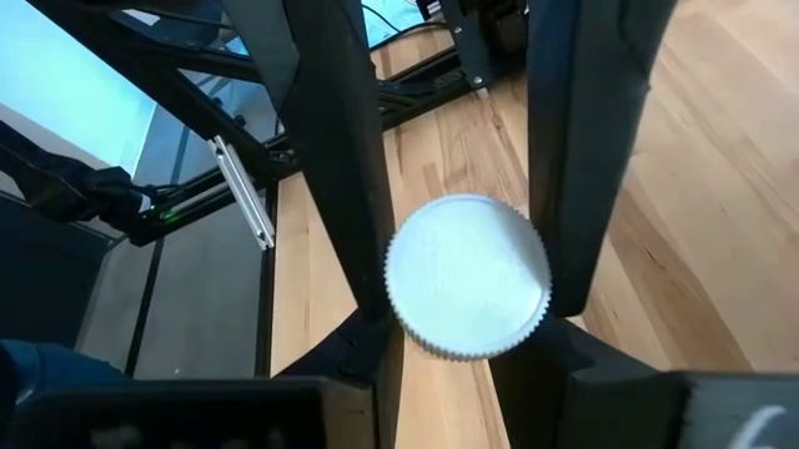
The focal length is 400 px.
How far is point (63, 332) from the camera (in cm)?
197.9
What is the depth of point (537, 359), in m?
0.068
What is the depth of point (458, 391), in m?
0.335
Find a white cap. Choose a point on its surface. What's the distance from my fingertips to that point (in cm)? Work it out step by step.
Where the fingertips would meet: pixel (446, 293), depth ≈ 10.9 cm
White cap: pixel (467, 263), depth ≈ 6.6 cm
Forward = object depth - fingertip depth = 6.6 - 10.9 = -4.3 cm
Right of the fingertips ≈ -0.1 cm
Down from the fingertips ≈ -1.2 cm
Total distance = √(forward² + right² + down²) = √((-4.3)² + (-0.1)² + (-1.2)²) = 4.5 cm
